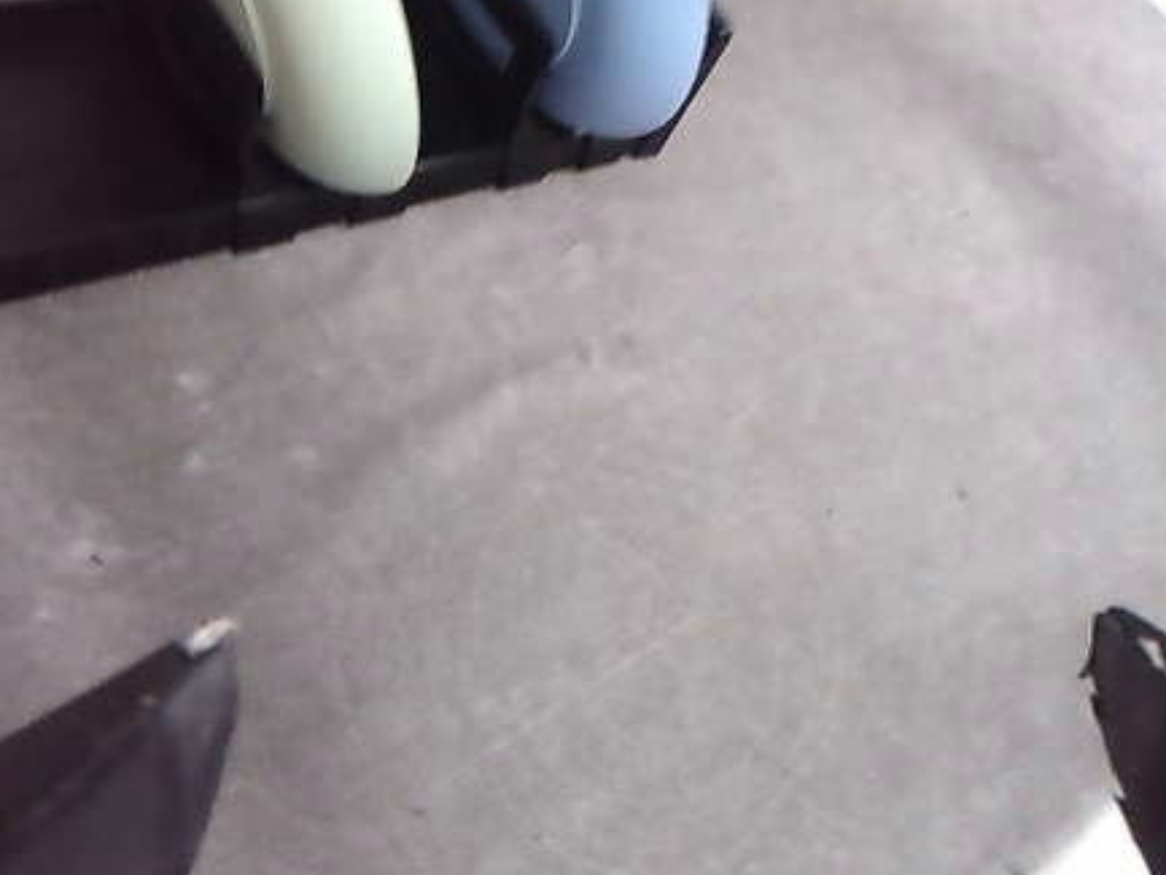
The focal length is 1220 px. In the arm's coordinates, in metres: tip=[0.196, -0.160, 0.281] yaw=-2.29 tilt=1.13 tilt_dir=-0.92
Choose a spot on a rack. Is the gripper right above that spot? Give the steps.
Rack: pixel (1, 144)
Where the gripper would land: below the picture
Error right in the picture ~ -0.151 m
Error up in the picture ~ 0.276 m
Picture right, in the arm's axes = (cos(yaw), sin(yaw)) = (cos(-2.29), sin(-2.29)) = (-0.659, -0.752)
Picture up, in the arm's axes = (-sin(yaw), cos(yaw)) = (0.752, -0.659)
Move = error right * picture right + error up * picture up = -0.151 * (-0.659, -0.752) + 0.276 * (0.752, -0.659) = (0.307, -0.068) m
Target = tip + move = (0.196, -0.160) + (0.307, -0.068) = (0.503, -0.228) m
Length of the move = sqrt(0.307**2 + (-0.068)**2) = 0.314 m
Lined up (within 0.02 m)? 0.314 >= 0.02, so no
